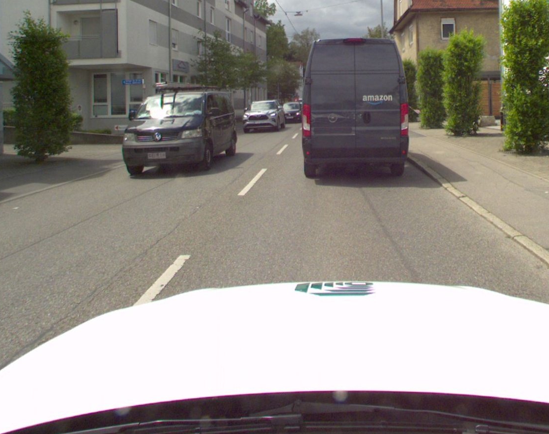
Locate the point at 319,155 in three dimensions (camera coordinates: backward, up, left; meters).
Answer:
(-8.80, 1.10, -0.85)

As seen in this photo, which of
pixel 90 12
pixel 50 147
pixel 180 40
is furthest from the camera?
pixel 180 40

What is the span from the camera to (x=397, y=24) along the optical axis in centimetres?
3783

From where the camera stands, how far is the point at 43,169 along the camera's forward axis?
515 inches

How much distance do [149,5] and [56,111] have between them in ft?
48.9

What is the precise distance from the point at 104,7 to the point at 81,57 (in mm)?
2849

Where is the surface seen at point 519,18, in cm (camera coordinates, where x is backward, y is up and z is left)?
(-1016, 455, -585)

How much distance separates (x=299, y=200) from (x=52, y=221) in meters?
3.47

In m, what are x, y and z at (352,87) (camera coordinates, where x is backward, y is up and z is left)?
(-8.41, 2.30, -1.44)

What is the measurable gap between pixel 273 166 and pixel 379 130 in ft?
11.6

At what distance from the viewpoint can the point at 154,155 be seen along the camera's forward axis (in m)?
11.1

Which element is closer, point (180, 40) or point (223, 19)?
point (180, 40)

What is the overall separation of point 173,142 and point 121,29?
16.6 metres

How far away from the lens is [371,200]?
7405 mm

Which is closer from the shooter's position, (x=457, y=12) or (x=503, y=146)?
(x=503, y=146)

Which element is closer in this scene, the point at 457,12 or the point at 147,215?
the point at 147,215

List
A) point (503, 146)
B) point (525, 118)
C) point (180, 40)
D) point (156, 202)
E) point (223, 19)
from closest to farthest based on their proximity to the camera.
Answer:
point (156, 202)
point (525, 118)
point (503, 146)
point (180, 40)
point (223, 19)

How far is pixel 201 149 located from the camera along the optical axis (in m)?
11.1

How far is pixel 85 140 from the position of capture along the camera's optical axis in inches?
824

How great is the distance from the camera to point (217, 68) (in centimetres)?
3209

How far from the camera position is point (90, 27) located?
26.2 m

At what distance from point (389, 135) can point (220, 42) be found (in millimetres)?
26336

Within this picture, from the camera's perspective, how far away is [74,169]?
12844mm
